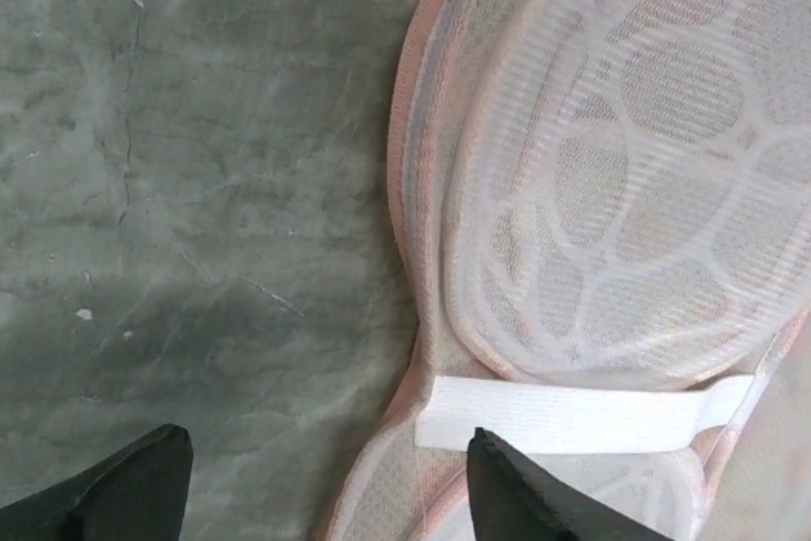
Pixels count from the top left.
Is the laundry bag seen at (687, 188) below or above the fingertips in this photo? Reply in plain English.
The laundry bag seen at (687, 188) appears above the fingertips in the photo.
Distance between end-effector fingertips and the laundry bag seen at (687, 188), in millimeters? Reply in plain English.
From the fingertips, the distance to the laundry bag seen at (687, 188) comes to 143 millimeters.
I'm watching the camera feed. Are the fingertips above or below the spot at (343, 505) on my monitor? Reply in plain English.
In the shot, the fingertips are above the spot at (343, 505).
